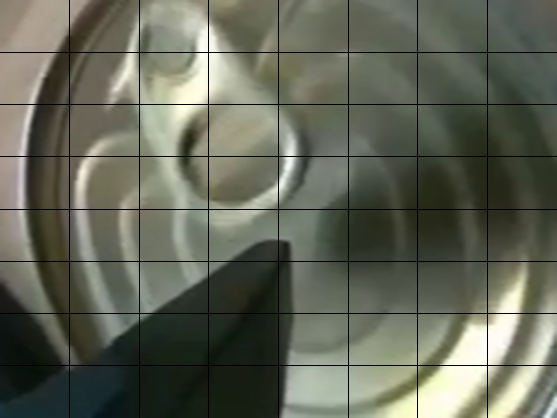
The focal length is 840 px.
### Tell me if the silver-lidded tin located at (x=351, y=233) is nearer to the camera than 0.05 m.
No.

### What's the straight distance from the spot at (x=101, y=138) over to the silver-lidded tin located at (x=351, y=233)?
Around 0.041 m.

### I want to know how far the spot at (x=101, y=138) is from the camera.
Around 0.126 m.

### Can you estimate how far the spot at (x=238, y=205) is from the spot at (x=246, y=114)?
Around 0.013 m.

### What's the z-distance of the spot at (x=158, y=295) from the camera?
Around 0.127 m.

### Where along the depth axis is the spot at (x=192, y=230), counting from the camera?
Around 0.122 m.

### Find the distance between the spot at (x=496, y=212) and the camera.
Around 0.105 m.

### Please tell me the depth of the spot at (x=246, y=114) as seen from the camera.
Around 0.115 m.

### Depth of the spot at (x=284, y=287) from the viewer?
Around 0.100 m.

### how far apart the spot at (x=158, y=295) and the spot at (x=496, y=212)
Around 0.052 m.

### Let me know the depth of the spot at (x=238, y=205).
Around 0.118 m.

